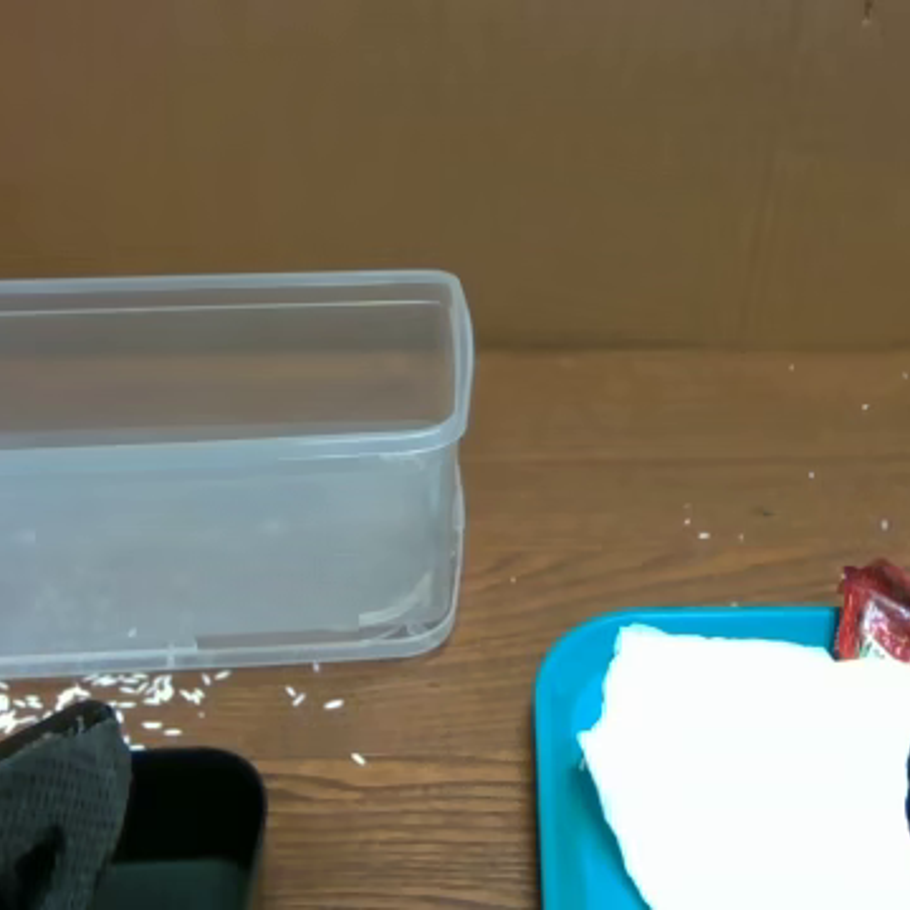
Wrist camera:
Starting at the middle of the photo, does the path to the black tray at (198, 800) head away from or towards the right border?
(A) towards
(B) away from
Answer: (B)
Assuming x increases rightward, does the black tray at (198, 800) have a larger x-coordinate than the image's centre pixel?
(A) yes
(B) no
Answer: (B)
